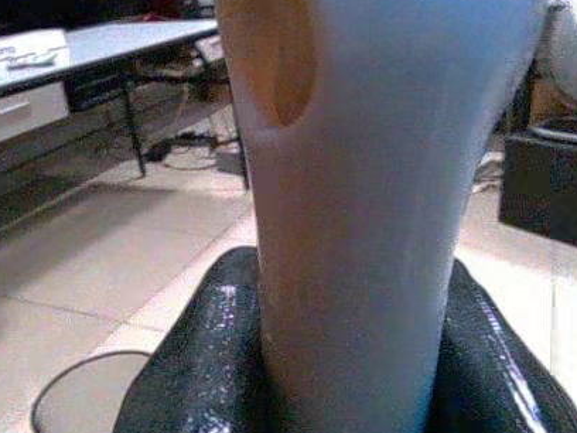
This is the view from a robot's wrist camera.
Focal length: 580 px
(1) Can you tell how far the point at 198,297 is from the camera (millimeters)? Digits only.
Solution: 73
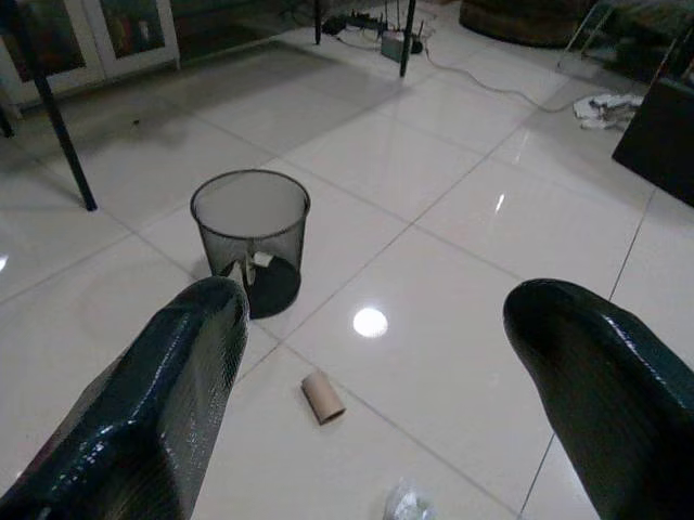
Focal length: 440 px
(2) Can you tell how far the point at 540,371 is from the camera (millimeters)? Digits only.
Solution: 93
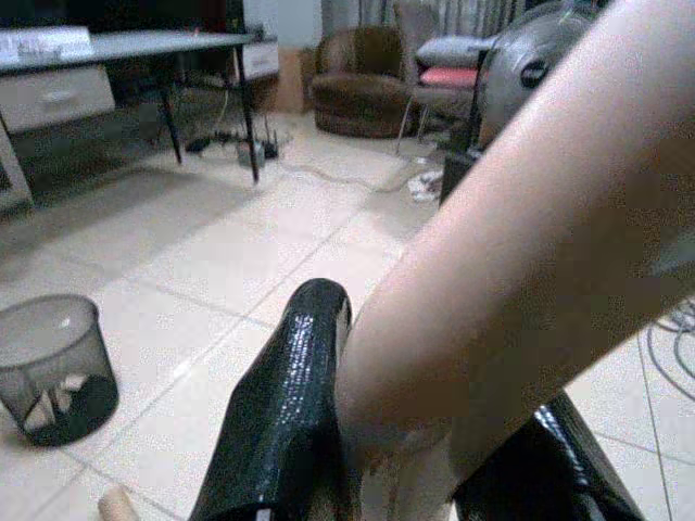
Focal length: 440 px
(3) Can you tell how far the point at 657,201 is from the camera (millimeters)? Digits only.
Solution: 49
